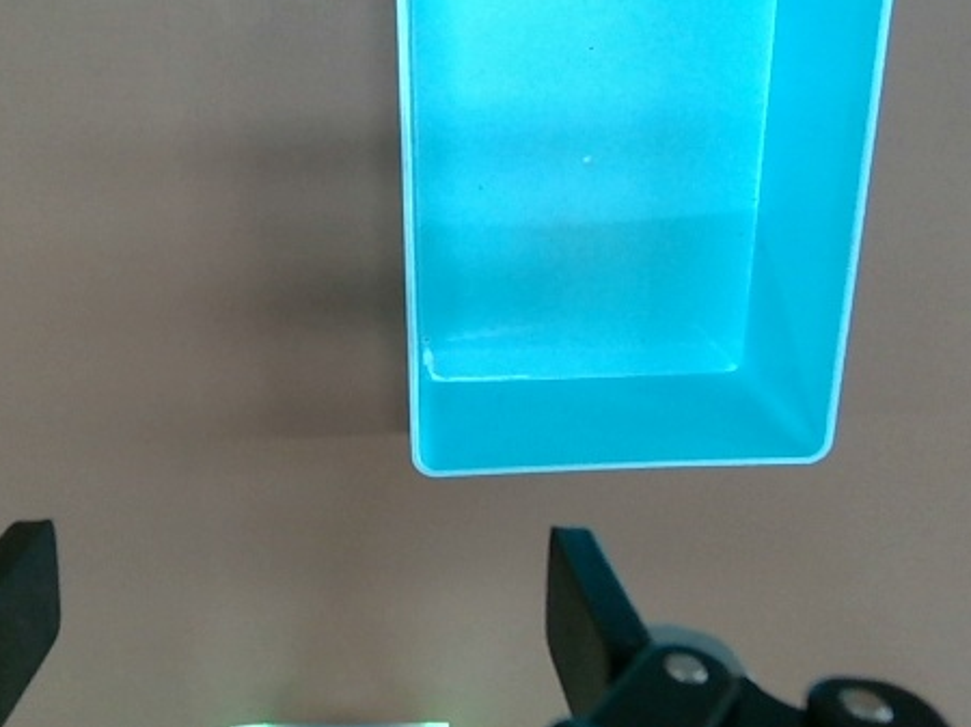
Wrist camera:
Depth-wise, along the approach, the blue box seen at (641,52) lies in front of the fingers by 37 centimeters.
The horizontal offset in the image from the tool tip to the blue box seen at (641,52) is 18 centimeters to the right.
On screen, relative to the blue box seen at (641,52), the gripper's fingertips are lower.
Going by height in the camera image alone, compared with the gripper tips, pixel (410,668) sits lower.
